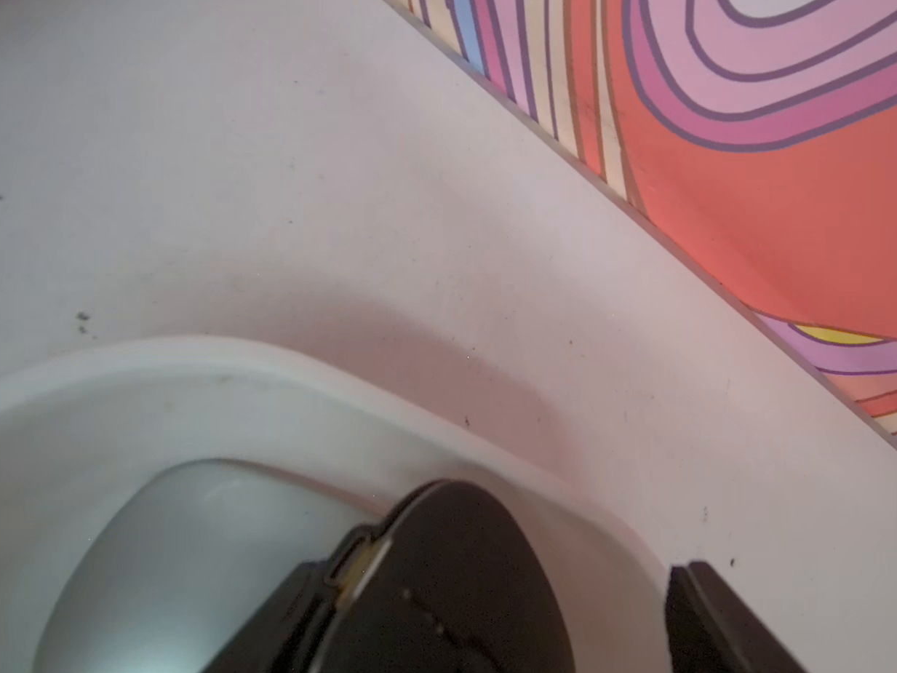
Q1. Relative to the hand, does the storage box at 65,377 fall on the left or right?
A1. left

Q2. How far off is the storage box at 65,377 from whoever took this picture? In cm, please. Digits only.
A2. 8.0

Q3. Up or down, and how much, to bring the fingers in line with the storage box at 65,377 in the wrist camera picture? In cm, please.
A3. up: 4.4

